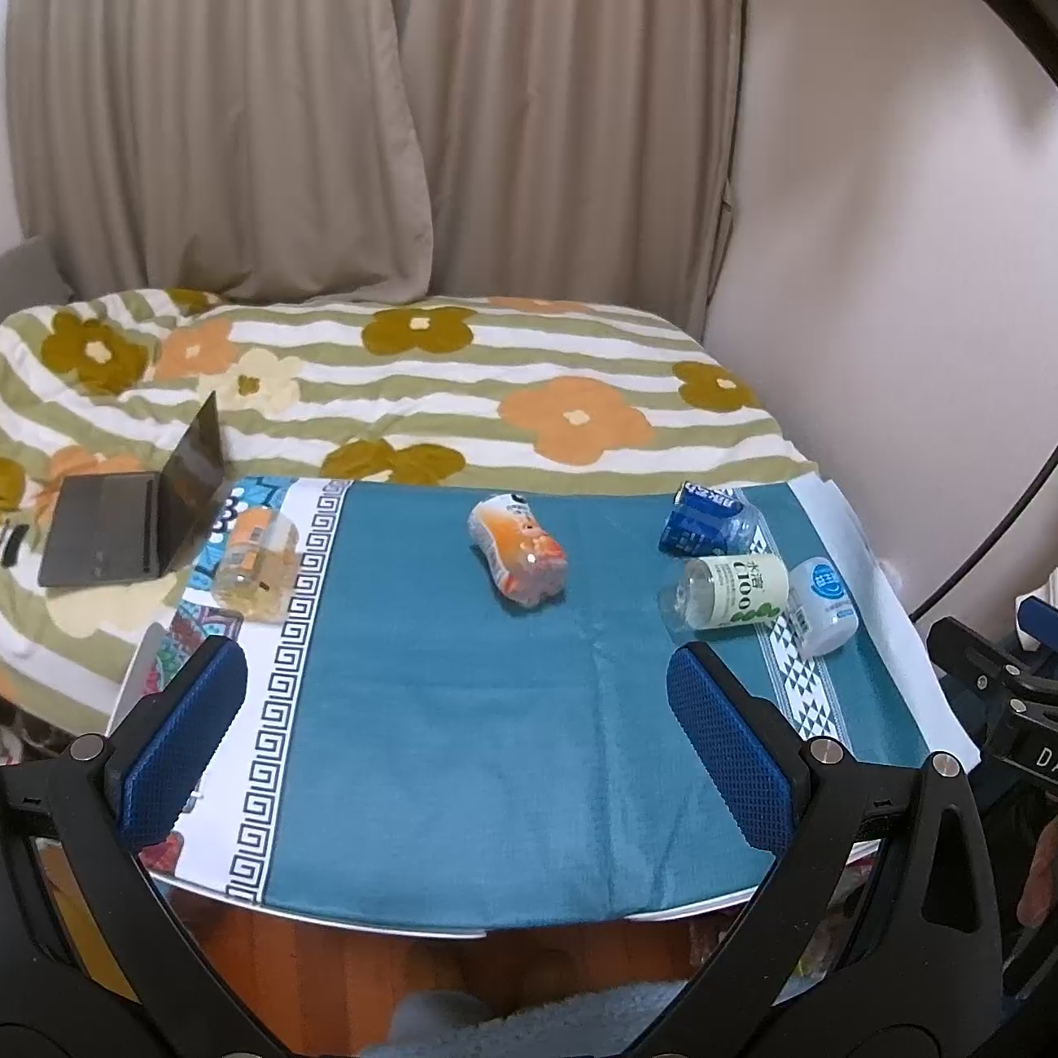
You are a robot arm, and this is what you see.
If you ran np.flipud on the photo, which side would the laptop appear on, right or left?
Options: right | left
left
If a person looks straight into the lens, is the laptop on their left side relative to the orange cup?
Options: yes | no
no
Pulled directly away from the camera, would the laptop lead the way ahead of the orange cup?
Options: no | yes
yes
